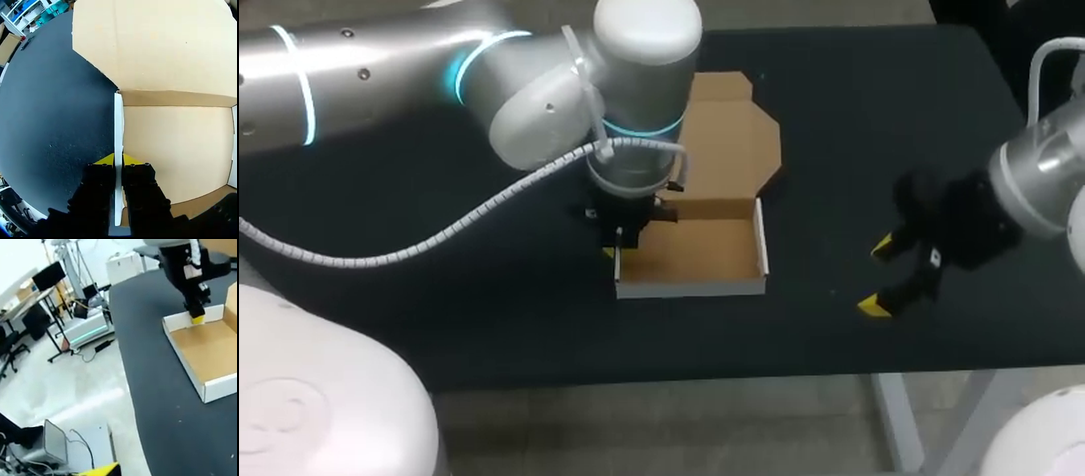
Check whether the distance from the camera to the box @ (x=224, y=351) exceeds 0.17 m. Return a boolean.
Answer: true
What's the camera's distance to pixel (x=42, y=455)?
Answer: about 0.822 m
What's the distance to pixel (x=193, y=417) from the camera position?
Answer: about 0.215 m
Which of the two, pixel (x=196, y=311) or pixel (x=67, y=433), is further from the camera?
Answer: pixel (x=67, y=433)
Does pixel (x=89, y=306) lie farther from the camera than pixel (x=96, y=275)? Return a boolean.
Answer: false
